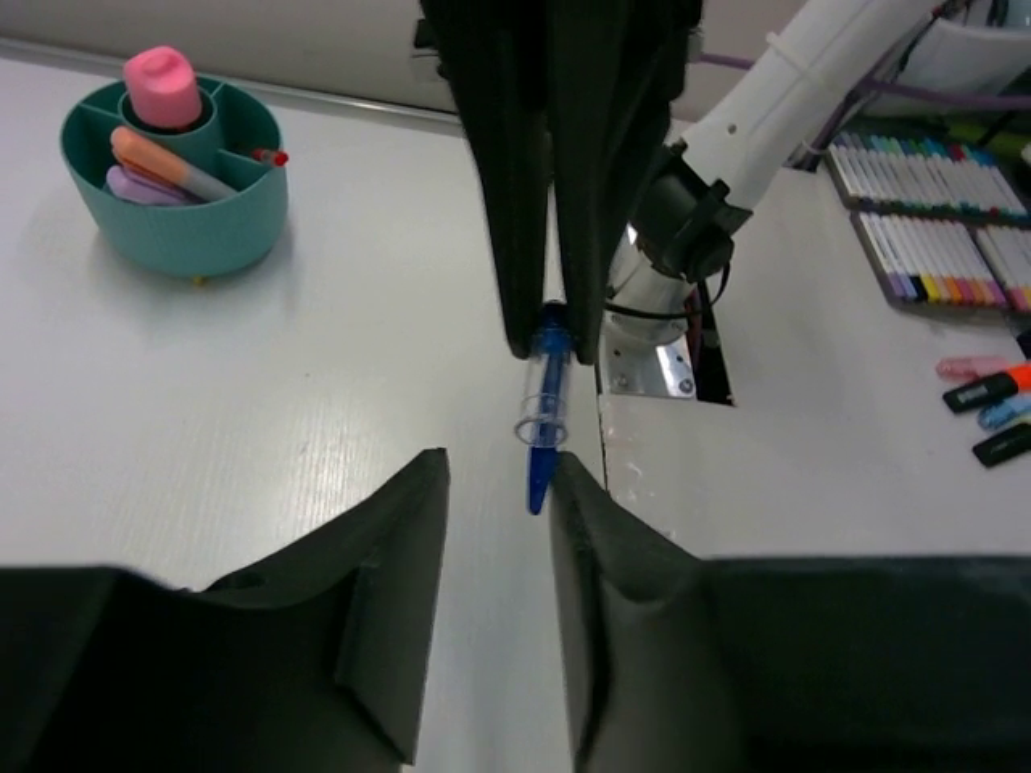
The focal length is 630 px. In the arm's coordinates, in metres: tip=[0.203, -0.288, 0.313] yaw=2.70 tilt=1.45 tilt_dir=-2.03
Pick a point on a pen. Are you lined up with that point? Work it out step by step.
Pen: pixel (545, 403)
Going straight down, the gripper lands at: (493, 465)
Error right in the picture ≈ 0.008 m
Error up in the picture ≈ 0.004 m
Picture right, in the arm's axes = (cos(yaw), sin(yaw)) = (cos(2.70), sin(2.70)) = (-0.904, 0.427)
Picture up, in the arm's axes = (-sin(yaw), cos(yaw)) = (-0.427, -0.904)
Move = error right × picture right + error up × picture up = 0.008 × (-0.904, 0.427) + 0.004 × (-0.427, -0.904) = (-0.009, 0.000) m
Goal = tip + move = (0.203, -0.288) + (-0.009, 0.000) = (0.194, -0.288) m
Length of the move = √((-0.009)² + 0.000²) = 0.009 m
Lined up (within 0.02 m)? 0.009 < 0.02, so yes
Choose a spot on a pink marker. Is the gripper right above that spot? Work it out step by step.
Pink marker: pixel (161, 84)
Going straight down, the gripper lands at: (493, 465)
Error right in the picture ≈ -0.208 m
Error up in the picture ≈ 0.323 m
Picture right, in the arm's axes = (cos(yaw), sin(yaw)) = (cos(2.70), sin(2.70)) = (-0.904, 0.427)
Picture up, in the arm's axes = (-sin(yaw), cos(yaw)) = (-0.427, -0.904)
Move = error right × picture right + error up × picture up = -0.208 × (-0.904, 0.427) + 0.323 × (-0.427, -0.904) = (0.050, -0.381) m
Goal = tip + move = (0.203, -0.288) + (0.050, -0.381) = (0.253, -0.669) m
Length of the move = √(0.050² + (-0.381)²) = 0.384 m
Lined up (within 0.02 m)? 0.384 ≥ 0.02, so no
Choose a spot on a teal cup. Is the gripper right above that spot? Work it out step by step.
Teal cup: pixel (178, 202)
Going straight down, the gripper lands at: (493, 465)
Error right in the picture ≈ -0.206 m
Error up in the picture ≈ 0.285 m
Picture right, in the arm's axes = (cos(yaw), sin(yaw)) = (cos(2.70), sin(2.70)) = (-0.904, 0.427)
Picture up, in the arm's axes = (-sin(yaw), cos(yaw)) = (-0.427, -0.904)
Move = error right × picture right + error up × picture up = -0.206 × (-0.904, 0.427) + 0.285 × (-0.427, -0.904) = (0.065, -0.346) m
Goal = tip + move = (0.203, -0.288) + (0.065, -0.346) = (0.268, -0.634) m
Length of the move = √(0.065² + (-0.346)²) = 0.352 m
Lined up (within 0.02 m)? 0.352 ≥ 0.02, so no
